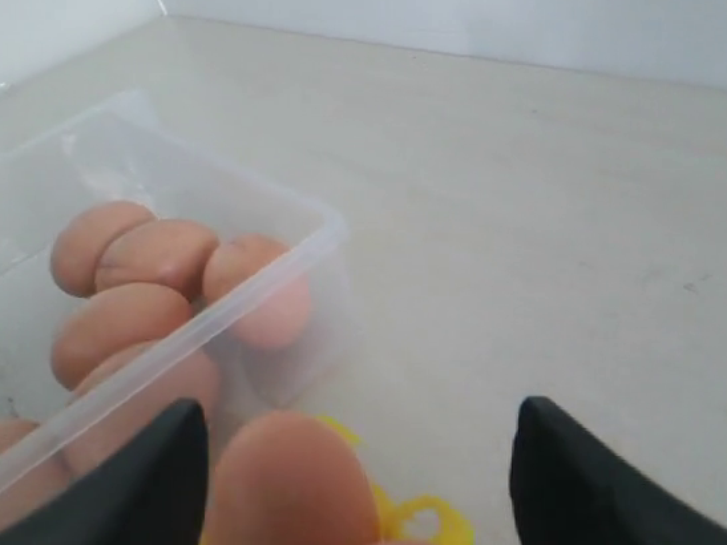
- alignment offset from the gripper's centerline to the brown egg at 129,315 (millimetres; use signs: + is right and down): -89, 35
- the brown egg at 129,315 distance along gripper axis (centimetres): 13.4
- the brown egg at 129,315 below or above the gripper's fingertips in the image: above
